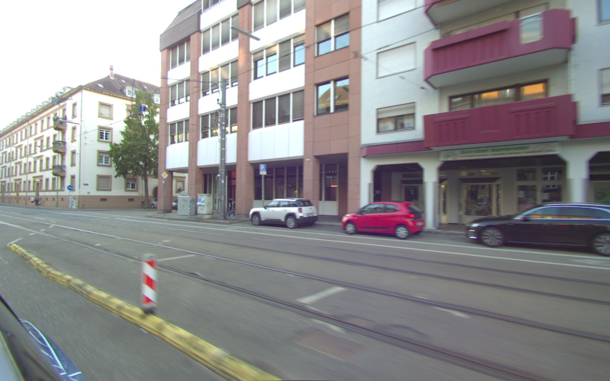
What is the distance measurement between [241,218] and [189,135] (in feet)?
29.7

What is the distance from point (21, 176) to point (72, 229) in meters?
61.9

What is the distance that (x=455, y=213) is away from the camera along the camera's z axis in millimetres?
17064

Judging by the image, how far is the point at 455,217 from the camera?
17.1m

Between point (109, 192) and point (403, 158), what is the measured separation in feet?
136

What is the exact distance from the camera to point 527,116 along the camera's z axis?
35.5 feet

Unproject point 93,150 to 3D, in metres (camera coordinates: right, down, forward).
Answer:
(-26.91, -4.91, 41.34)

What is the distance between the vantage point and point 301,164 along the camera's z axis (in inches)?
868

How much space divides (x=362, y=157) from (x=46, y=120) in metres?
56.4

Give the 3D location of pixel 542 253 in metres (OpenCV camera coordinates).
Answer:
(7.30, 1.88, 9.55)

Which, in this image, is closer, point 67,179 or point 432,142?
point 432,142

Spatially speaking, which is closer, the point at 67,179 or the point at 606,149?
the point at 606,149

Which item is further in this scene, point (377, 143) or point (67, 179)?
point (67, 179)

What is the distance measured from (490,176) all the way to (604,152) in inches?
210

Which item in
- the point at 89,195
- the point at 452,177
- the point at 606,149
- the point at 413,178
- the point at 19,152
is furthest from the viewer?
the point at 19,152

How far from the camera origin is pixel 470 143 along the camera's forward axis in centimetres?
1203

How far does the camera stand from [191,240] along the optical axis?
11.3 metres

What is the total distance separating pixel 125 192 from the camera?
44382mm

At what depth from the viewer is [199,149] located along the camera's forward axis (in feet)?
82.9

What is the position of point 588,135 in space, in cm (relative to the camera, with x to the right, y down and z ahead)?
(957, -175, 1052)

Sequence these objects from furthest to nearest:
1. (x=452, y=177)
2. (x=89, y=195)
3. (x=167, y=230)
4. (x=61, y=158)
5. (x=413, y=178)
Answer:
1. (x=61, y=158)
2. (x=89, y=195)
3. (x=413, y=178)
4. (x=452, y=177)
5. (x=167, y=230)

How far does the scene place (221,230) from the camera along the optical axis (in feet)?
50.0

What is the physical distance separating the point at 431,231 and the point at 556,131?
18.6ft
